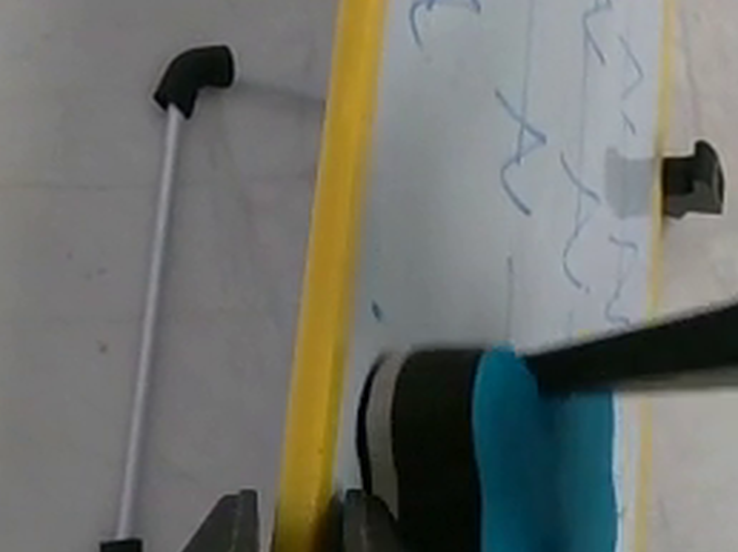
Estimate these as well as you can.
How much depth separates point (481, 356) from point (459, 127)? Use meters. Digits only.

0.038

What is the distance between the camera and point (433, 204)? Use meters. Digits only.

0.182

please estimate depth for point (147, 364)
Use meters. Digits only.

0.291

